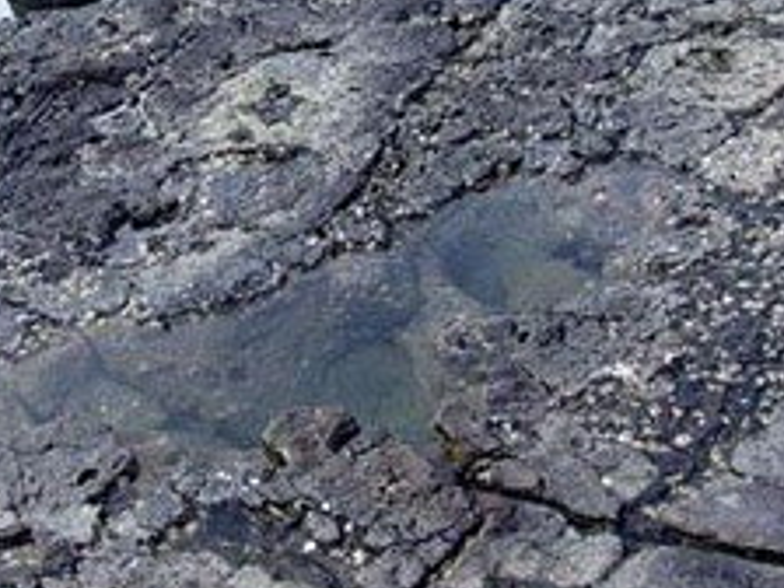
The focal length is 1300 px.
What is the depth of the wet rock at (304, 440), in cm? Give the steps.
Opposite edges: (265, 449), (355, 417)
True size ≈ 22.8 cm
Apparent size = sqrt((355 - 265)^2 + (449 - 417)^2) = 96 px
Depth = focal length * true size / apparent size = 1300 * 22.8 / 96 = 308.8 cm
